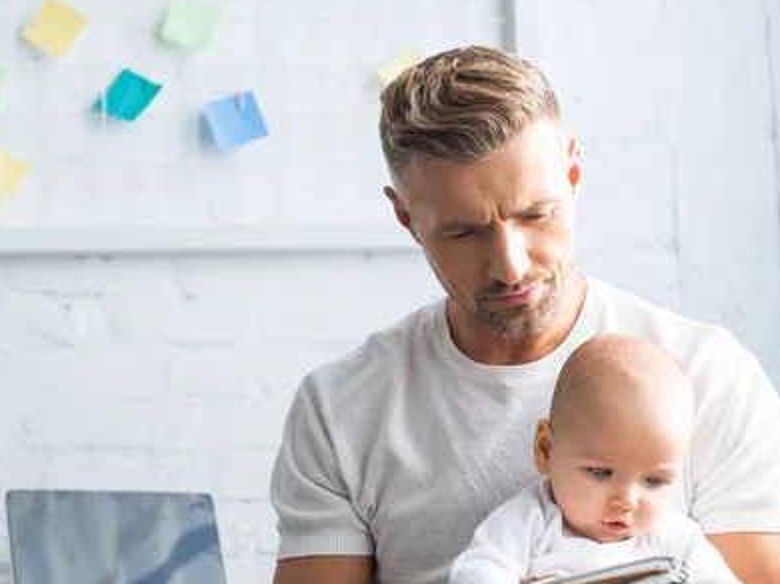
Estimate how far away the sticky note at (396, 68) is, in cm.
278.3
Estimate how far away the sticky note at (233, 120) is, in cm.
276.2
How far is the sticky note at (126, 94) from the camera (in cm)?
276.2
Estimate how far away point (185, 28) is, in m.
2.773
